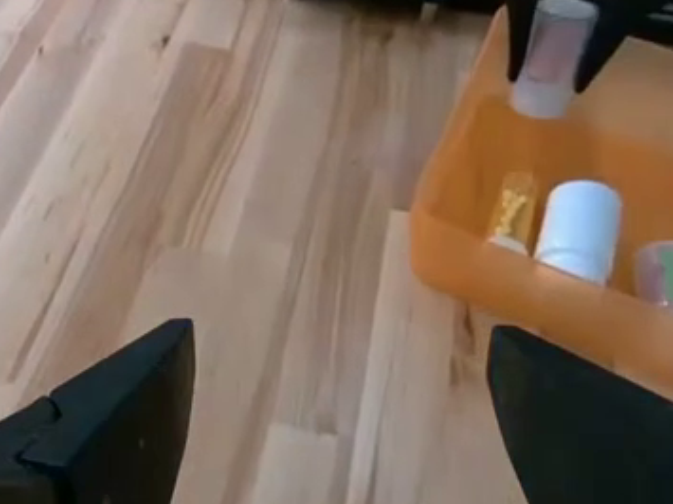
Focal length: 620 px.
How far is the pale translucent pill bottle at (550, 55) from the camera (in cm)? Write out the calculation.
Actual size: about 3.0 cm
Endpoints: (527, 48), (578, 64)
Size in the image = sqrt((578 - 527)^2 + (64 - 48)^2) = 53 px
Depth = focal length * actual size / size in the image = 620 * 3.0 / 53 = 35.1 cm
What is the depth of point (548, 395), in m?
0.086
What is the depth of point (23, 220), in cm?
36.4
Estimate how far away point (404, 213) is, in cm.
37.7
